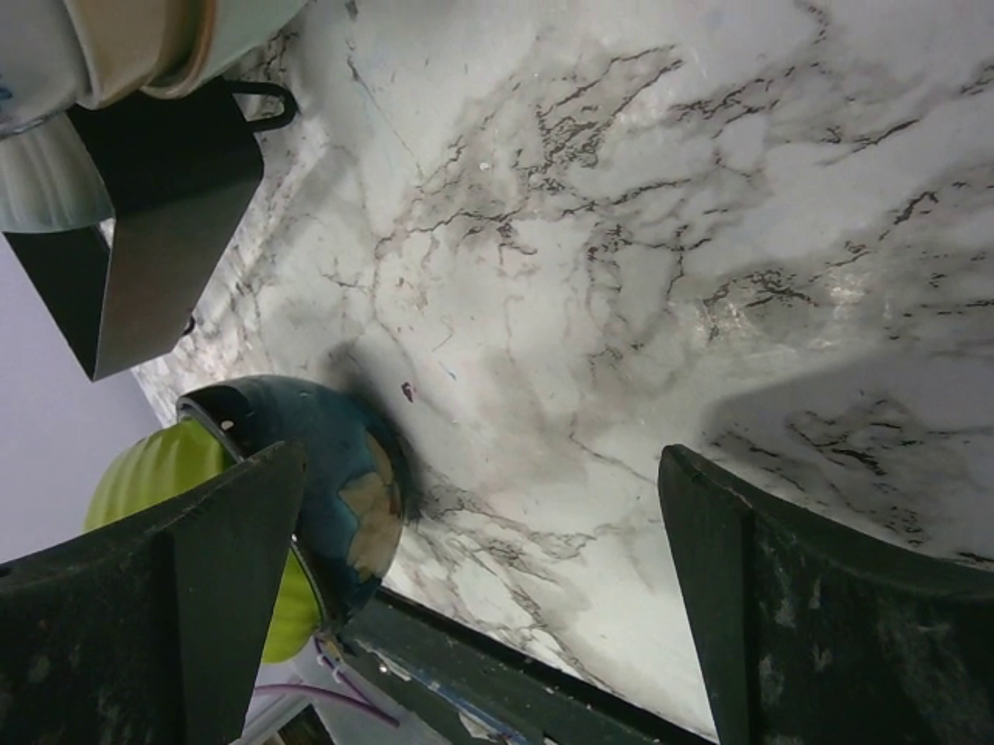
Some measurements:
left/right distance from the fingertips to the white bowl at (42, 70)
Reply in plain English.

My estimate is 2.8 inches left.

How far am I from the beige bowl at (132, 39), measured at the fingertips? Reply in plain English.

Close to 4.2 inches.

Give the along-axis distance from the fingertip plane to the white bowl at (42, 70). Reply in plain English.

About 0.9 inches.

